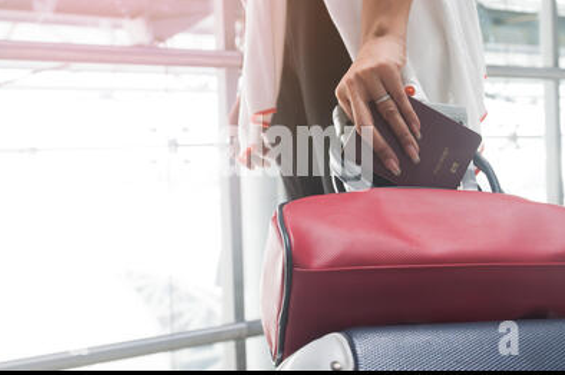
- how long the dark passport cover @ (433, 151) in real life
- 13.0 cm
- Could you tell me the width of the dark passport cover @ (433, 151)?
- 8.8 cm
